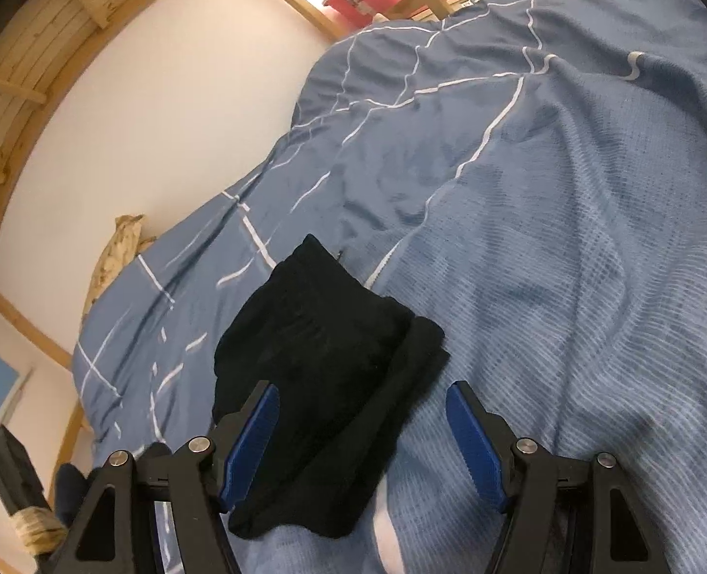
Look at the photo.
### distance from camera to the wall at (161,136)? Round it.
34 in

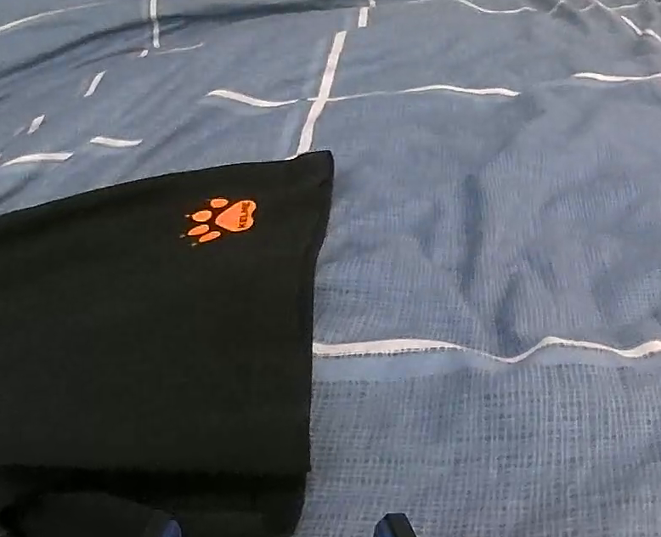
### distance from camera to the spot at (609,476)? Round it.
5 in

